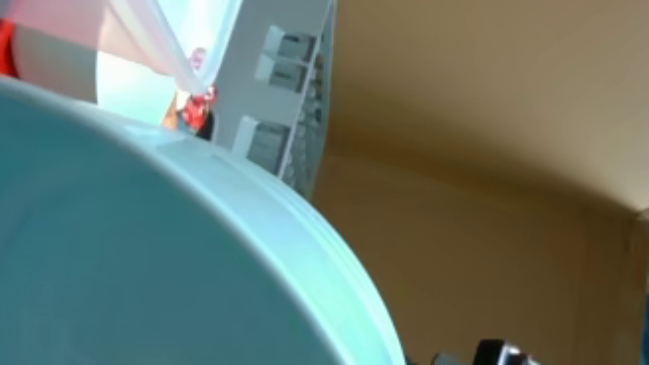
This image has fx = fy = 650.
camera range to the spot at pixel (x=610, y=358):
111 centimeters
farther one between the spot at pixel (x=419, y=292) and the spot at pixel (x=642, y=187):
the spot at pixel (x=419, y=292)
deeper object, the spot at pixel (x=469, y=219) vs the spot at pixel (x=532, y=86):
the spot at pixel (x=469, y=219)
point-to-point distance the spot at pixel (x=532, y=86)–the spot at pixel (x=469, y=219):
45 centimeters
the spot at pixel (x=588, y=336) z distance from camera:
112 centimeters
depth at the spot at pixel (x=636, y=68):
69 centimeters
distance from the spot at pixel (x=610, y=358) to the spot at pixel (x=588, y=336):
6 centimeters
